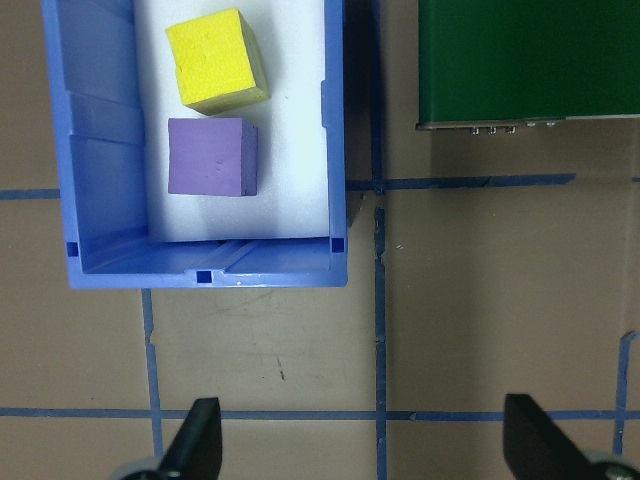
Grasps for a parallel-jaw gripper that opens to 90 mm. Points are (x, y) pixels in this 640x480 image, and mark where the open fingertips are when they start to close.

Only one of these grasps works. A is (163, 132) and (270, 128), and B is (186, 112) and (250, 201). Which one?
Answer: A

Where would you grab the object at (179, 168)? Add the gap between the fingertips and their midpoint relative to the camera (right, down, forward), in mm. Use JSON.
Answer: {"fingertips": [[165, 149], [268, 164]], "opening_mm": 88, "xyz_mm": [-90, -70, 387]}

